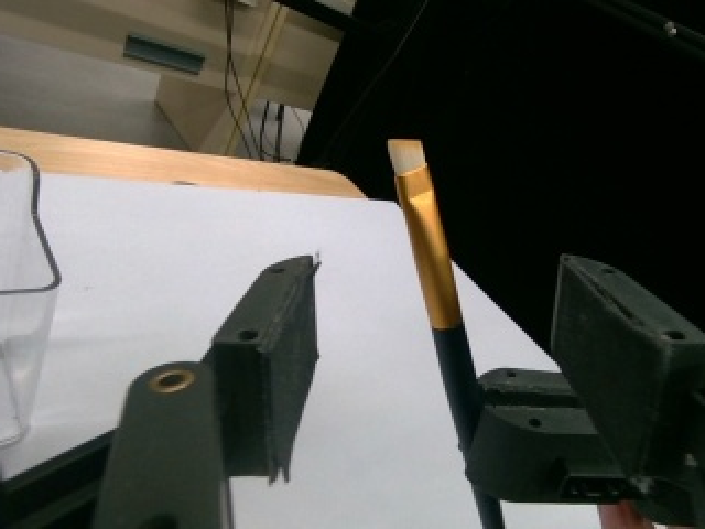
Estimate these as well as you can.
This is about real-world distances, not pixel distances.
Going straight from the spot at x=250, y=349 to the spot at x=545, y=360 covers 44.2 centimetres.
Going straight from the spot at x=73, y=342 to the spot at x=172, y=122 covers 179.4 centimetres.
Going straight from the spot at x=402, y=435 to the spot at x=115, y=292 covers 19.4 centimetres.
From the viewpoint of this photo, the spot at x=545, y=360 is 45.5 centimetres away.
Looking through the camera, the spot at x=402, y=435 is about 29.9 centimetres away.
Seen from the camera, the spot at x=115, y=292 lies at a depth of 29.2 centimetres.
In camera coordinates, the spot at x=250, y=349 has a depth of 7.1 centimetres.
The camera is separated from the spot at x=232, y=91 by 154.5 centimetres.
